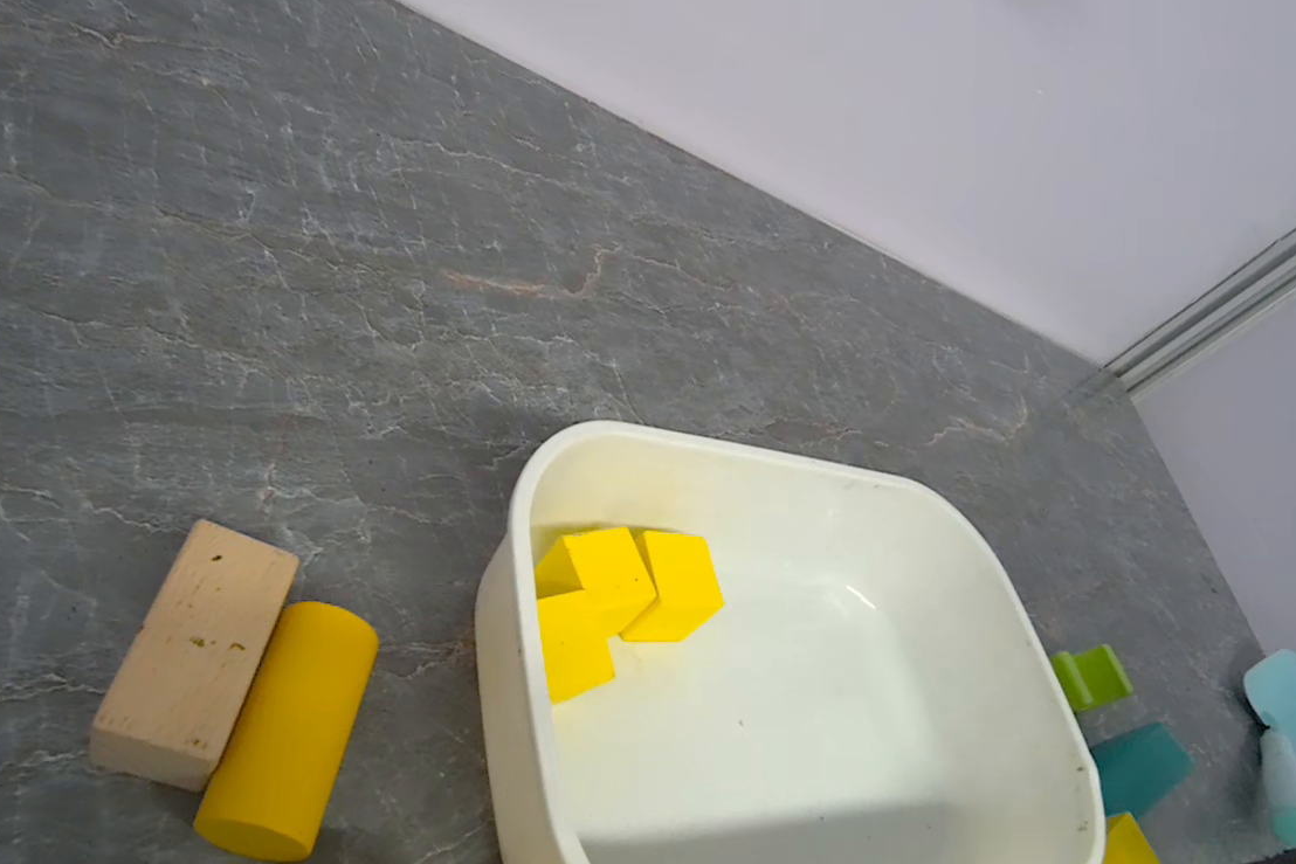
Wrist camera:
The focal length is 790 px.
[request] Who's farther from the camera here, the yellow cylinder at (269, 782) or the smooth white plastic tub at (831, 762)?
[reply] The smooth white plastic tub lies farther out.
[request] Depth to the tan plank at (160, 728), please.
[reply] Its depth is about 192 mm.
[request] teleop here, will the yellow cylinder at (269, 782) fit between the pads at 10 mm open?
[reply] no
